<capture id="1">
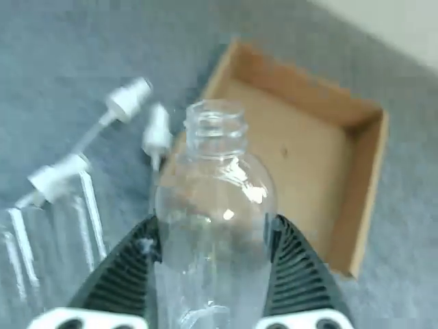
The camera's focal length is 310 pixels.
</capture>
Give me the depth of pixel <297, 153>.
0.290 meters
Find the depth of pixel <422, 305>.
0.258 meters
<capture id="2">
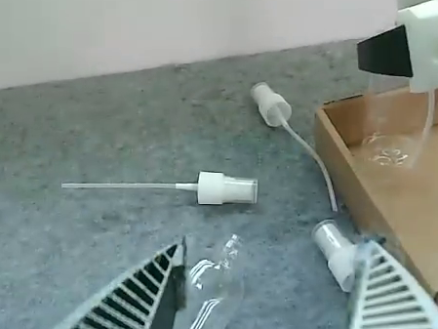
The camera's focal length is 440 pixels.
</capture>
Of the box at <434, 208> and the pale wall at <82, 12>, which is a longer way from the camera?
the pale wall
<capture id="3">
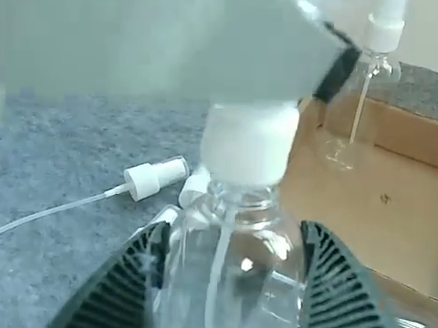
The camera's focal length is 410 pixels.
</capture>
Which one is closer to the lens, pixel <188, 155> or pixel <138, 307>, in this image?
pixel <138, 307>
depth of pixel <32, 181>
0.304 meters
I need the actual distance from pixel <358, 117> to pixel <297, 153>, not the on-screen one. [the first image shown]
0.069 meters
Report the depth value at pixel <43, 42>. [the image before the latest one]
0.438 meters
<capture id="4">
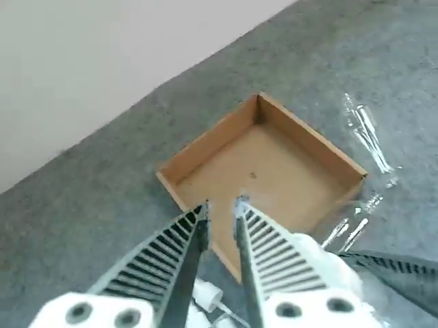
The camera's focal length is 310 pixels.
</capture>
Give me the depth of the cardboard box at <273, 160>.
0.360 meters
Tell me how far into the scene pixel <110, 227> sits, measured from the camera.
0.369 meters
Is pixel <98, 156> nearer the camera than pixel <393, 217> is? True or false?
false
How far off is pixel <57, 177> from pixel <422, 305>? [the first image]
0.315 meters
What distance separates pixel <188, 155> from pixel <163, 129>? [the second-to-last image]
0.040 meters
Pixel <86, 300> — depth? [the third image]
0.088 meters
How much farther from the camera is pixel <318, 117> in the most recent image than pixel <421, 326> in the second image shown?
0.286 meters
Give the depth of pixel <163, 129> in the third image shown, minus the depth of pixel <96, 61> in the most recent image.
-0.055 meters
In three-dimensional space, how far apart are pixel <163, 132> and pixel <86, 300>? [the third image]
0.269 meters
